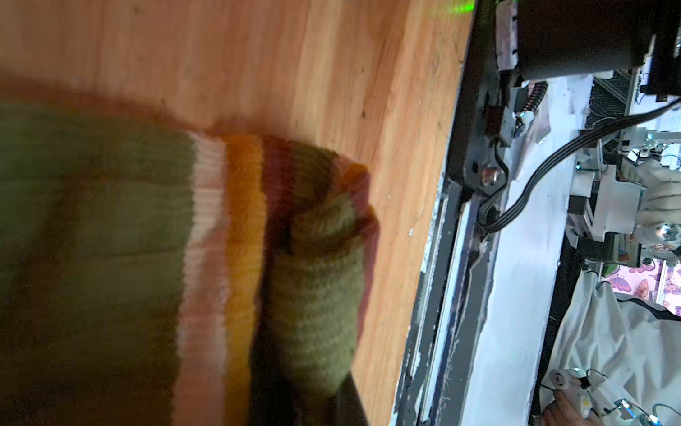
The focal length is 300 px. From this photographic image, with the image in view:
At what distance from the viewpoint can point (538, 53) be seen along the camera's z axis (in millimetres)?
180

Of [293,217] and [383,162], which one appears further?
[383,162]

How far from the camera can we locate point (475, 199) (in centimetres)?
21.5

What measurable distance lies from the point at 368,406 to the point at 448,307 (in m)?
0.094

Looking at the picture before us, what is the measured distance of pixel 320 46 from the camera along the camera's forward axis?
0.093 m

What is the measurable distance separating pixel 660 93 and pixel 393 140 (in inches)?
5.51

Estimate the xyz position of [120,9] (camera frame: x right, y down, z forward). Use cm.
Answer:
(-4.3, -3.7, 5.4)

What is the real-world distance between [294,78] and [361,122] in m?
0.033

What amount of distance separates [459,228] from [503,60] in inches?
3.80

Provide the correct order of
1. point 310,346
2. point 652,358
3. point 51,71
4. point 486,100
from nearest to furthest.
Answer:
point 51,71
point 310,346
point 486,100
point 652,358

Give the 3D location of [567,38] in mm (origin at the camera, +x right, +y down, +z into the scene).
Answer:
(117, -85, 168)

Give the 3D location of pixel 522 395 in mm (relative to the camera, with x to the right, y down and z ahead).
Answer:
(266, 252, 481)

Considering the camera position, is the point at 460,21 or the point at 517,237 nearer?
the point at 460,21

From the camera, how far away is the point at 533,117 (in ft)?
0.922

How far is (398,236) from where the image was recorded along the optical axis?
5.65 inches

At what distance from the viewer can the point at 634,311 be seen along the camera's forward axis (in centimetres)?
83.0

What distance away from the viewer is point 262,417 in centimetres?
7.7

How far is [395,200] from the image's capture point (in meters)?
0.138

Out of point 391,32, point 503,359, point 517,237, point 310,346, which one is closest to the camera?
point 310,346

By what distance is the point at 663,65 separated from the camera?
0.517 ft

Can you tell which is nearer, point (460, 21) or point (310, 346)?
point (310, 346)

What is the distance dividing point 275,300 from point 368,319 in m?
0.073
